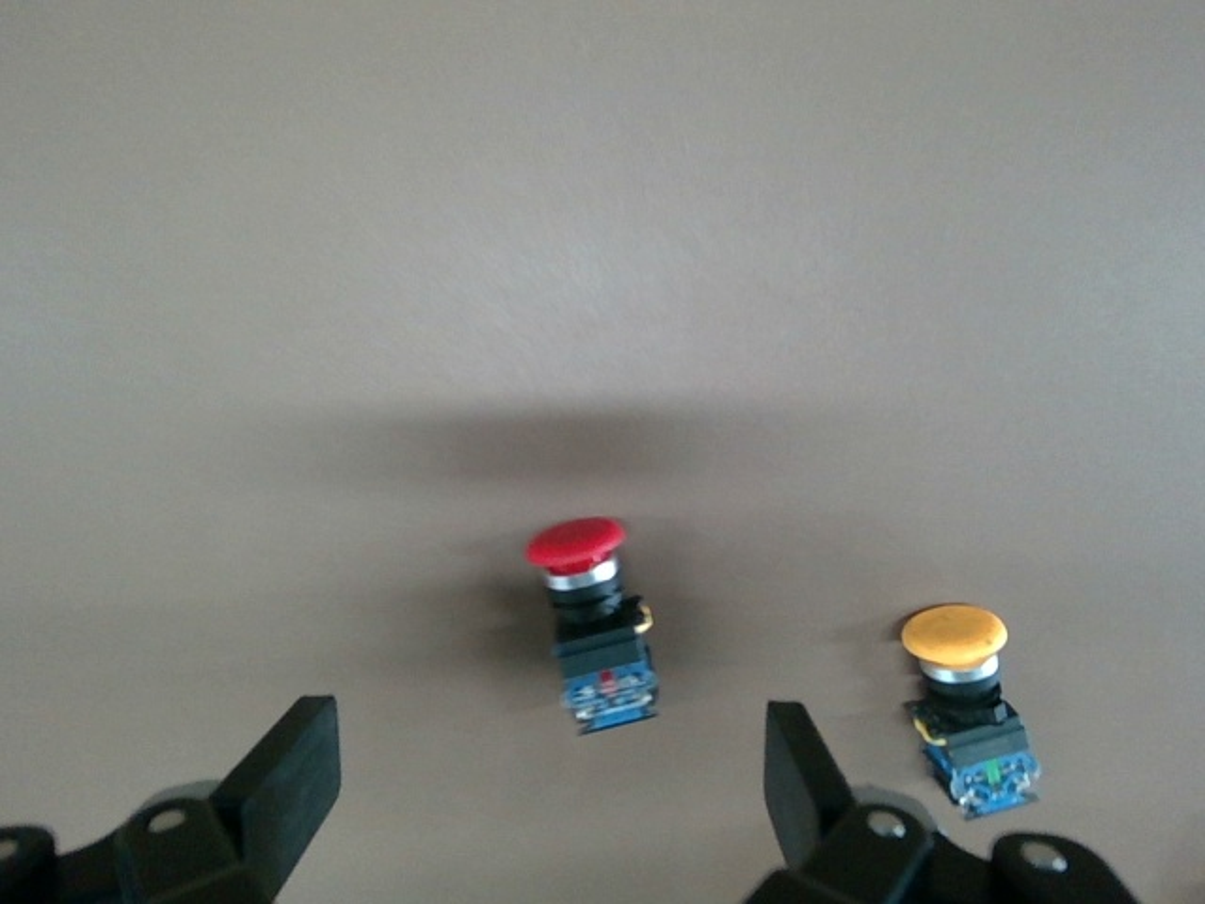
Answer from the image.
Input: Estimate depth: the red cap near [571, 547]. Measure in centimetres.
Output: 27.9 cm
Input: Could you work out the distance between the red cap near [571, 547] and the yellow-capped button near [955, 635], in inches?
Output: 6.3 in
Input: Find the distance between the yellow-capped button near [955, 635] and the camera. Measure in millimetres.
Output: 293 mm
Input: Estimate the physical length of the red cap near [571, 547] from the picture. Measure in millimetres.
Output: 38 mm
